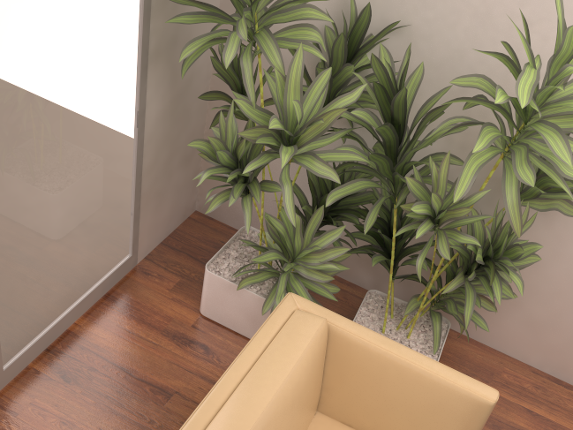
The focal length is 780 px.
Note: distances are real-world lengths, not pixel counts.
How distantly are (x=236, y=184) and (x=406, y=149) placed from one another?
2.33 ft

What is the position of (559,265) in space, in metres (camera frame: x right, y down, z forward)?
(1.27, 0.24, 3.62)

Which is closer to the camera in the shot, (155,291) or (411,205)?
(411,205)

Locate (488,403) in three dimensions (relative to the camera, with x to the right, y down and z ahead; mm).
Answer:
(709, 663, 2700)

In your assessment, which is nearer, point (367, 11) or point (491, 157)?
point (491, 157)

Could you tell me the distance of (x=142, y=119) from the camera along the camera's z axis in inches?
138

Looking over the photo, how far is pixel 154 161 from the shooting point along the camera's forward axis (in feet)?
12.5

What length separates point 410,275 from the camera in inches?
139

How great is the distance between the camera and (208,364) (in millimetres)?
3638

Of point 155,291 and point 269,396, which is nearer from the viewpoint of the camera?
point 269,396

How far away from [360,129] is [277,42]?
2.99 ft

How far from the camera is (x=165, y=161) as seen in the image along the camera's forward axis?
3.90 meters

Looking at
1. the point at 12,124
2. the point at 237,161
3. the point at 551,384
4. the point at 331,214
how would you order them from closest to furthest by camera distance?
the point at 12,124 < the point at 237,161 < the point at 331,214 < the point at 551,384

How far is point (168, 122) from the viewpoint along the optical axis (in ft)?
12.3

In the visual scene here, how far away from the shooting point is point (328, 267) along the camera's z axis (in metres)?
3.25

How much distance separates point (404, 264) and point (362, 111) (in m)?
0.83

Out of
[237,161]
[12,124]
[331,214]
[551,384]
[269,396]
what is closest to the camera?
[269,396]

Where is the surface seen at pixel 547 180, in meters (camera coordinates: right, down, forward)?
(0.99, -0.13, 2.95)

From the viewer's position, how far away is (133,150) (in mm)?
3551

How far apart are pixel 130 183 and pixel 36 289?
678mm

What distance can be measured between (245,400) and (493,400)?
885 mm

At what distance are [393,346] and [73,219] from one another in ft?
4.78

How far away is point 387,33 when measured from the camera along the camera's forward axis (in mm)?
3352
